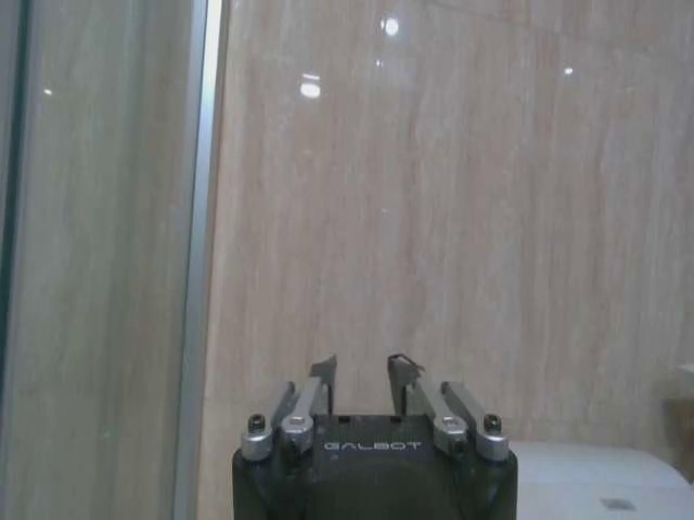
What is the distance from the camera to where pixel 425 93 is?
665mm

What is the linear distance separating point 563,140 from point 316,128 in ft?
1.612

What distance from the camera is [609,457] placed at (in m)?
0.580

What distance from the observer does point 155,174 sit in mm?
551

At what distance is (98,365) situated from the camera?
527 mm

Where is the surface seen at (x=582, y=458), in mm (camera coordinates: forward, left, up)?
(560, -373, -229)

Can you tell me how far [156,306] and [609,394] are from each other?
86.4cm

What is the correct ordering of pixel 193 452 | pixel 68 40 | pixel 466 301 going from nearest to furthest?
pixel 68 40 → pixel 193 452 → pixel 466 301

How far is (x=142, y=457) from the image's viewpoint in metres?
0.547

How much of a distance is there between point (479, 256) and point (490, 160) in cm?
14.0

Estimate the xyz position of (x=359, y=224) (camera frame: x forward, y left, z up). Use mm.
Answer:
(647, -18, 58)

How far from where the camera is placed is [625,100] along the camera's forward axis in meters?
0.721

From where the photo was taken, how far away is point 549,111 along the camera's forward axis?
696 mm

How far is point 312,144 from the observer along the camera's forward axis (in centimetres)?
64.1

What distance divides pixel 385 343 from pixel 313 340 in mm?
132

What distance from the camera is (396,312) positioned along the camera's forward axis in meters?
0.656

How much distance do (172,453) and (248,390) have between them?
0.134m

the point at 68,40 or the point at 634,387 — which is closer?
the point at 68,40

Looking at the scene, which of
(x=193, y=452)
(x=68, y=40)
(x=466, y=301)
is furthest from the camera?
(x=466, y=301)

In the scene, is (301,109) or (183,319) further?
(301,109)

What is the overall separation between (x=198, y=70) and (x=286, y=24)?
17.8 cm

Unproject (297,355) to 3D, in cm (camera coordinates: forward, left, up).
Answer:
(63.2, 9.3, -11.9)

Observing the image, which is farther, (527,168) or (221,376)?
(527,168)
